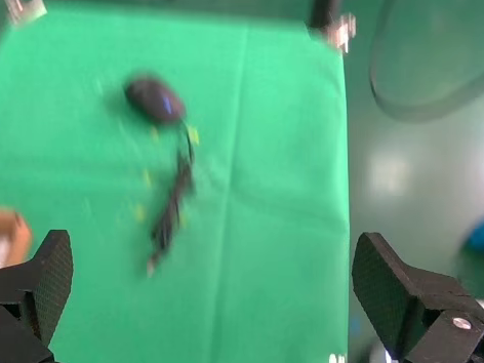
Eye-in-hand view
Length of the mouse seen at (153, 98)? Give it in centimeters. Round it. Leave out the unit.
9
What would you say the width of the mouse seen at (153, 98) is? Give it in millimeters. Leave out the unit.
53
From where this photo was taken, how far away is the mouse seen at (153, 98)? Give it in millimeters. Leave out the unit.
620
